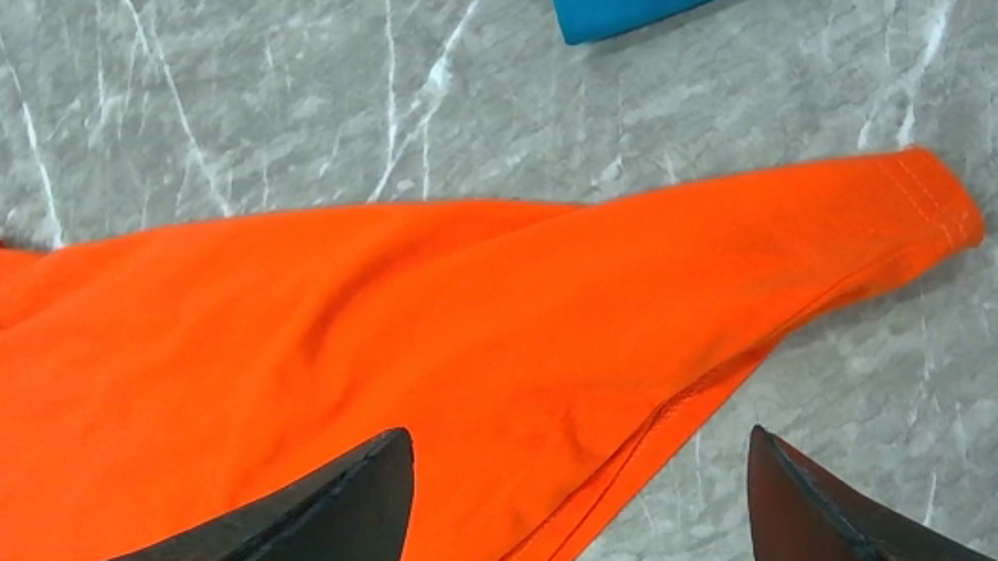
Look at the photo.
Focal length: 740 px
quick check: the orange cloth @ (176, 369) left or right of the tool tip
left
How far must the end effector move forward until its tips are level with the orange cloth?
16.1 centimeters
